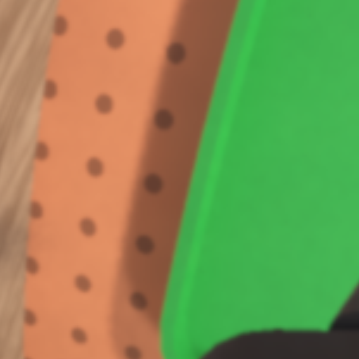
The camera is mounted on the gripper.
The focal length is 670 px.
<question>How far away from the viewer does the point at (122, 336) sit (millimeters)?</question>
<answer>279 millimeters</answer>
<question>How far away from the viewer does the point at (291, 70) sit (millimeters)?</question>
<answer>228 millimeters</answer>
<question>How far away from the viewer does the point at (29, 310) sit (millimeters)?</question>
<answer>292 millimeters</answer>
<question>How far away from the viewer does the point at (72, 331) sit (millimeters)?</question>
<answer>287 millimeters</answer>
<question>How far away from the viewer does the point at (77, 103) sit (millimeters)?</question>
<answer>262 millimeters</answer>
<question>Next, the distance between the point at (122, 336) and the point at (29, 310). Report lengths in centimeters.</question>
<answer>4.5 centimeters</answer>
